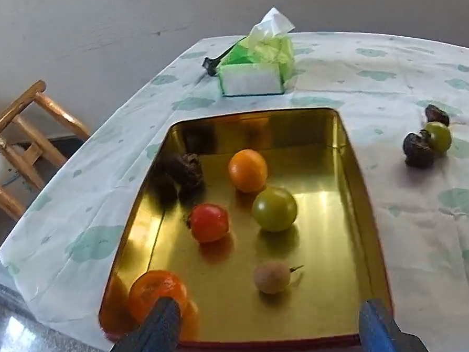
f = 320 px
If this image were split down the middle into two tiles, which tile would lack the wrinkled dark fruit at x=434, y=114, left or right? Left.
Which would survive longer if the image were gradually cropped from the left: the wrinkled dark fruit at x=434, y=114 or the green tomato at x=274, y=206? The wrinkled dark fruit.
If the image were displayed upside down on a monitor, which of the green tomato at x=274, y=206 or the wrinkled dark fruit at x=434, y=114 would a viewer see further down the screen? The wrinkled dark fruit.
